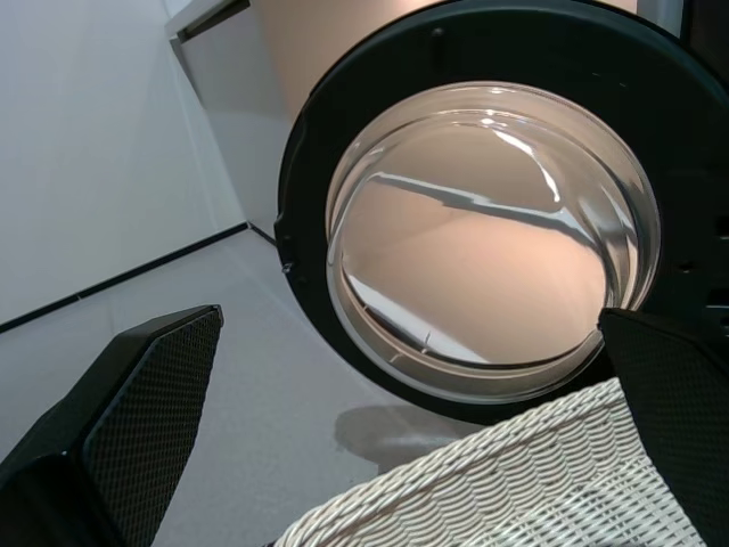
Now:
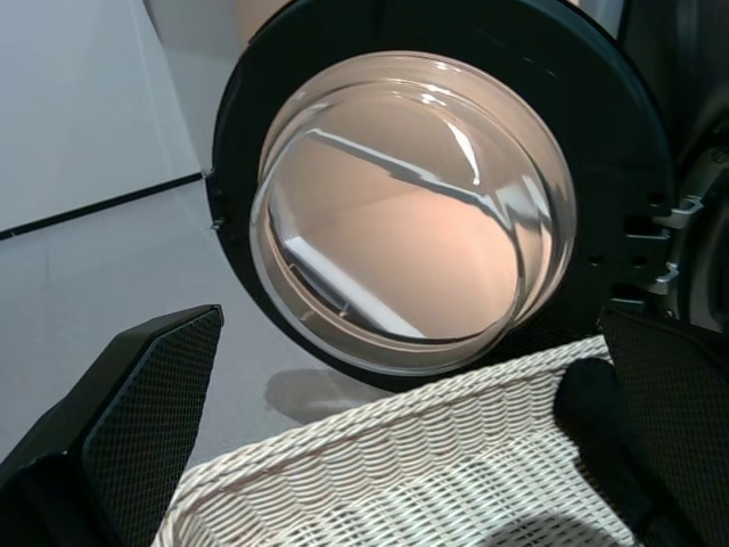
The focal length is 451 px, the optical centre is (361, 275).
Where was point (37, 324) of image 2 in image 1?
hidden
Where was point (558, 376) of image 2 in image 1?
hidden
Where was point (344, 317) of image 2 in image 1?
[424, 351]
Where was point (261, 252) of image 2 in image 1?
[337, 292]
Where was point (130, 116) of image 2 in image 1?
[179, 177]
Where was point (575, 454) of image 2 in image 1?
hidden
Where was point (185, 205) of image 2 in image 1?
[234, 255]
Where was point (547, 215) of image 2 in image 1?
[631, 227]
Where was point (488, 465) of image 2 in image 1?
[602, 493]
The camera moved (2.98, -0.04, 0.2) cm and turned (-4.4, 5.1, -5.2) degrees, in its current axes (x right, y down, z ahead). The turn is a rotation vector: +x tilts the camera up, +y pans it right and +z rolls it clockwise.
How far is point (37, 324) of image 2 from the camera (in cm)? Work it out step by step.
In image 1: hidden, so can't triangulate
Estimated depth ≈ 105.8 cm
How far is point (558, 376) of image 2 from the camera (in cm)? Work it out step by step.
In image 1: hidden, so can't triangulate
Estimated depth ≈ 33.0 cm
